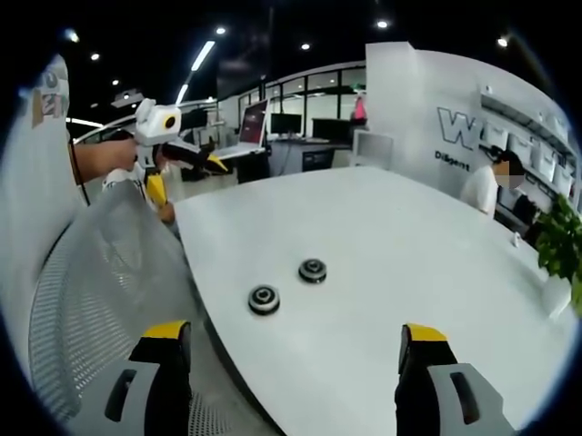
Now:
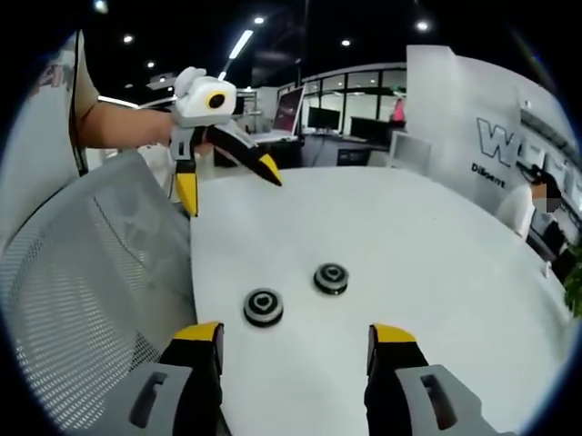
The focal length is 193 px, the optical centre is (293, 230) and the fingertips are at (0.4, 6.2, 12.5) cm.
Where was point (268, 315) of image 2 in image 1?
[268, 304]
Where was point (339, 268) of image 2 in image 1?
[318, 262]
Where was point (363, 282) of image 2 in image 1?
[342, 272]
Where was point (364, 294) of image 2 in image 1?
[345, 282]
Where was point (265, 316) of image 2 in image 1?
[267, 306]
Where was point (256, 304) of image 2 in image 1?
[259, 297]
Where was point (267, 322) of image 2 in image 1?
[269, 311]
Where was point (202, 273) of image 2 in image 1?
[203, 278]
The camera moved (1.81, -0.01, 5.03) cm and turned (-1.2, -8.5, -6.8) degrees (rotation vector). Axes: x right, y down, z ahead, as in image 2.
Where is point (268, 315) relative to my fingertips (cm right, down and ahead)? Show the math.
In image 1: (268, 304)
Lens distortion: small
Corrected for the turn = (268, 304) rotated by (1.2, 8.5, 6.8) degrees = (289, 297)
Disparity in x = 289 - 268 = 21 px
Pixels from centre = 289 - 293 = -4 px
Depth = (focal length * move right - pixels from centre * move ahead) / disparity = (193 * 1.81 - (-4) * 5.03) / 21 = (349.33 - (-20.12)) / 21 = 369.45 / 21 = 17.6 cm
Right of the camera: about -2.5 cm
Down from the camera: about 8.3 cm
Offset = (right, down, depth) - fingertips = (-2.5, 8.3, 17.6) - (0.4, 6.2, 12.5) = (-2.9, 2.1, 5.1) cm
Would the fingertips close on that exact spot? no
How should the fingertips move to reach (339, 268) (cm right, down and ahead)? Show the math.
In image 1: (318, 262)
Lens distortion: small
Corrected for the turn = (318, 262) rotated by (1.2, 8.5, 6.8) degrees = (344, 263)
Disparity in x = 344 - 339 = 5 px, too small to triangulate
Depth: about 24.0 cm
Right of the camera: about 5.9 cm
Down from the camera: about 4.8 cm
Offset = (right, down, depth) - fingertips = (5.9, 4.8, 24.0) - (0.4, 6.2, 12.5) = (5.5, -1.4, 11.5) cm
Would the fingertips close on that exact spot? no
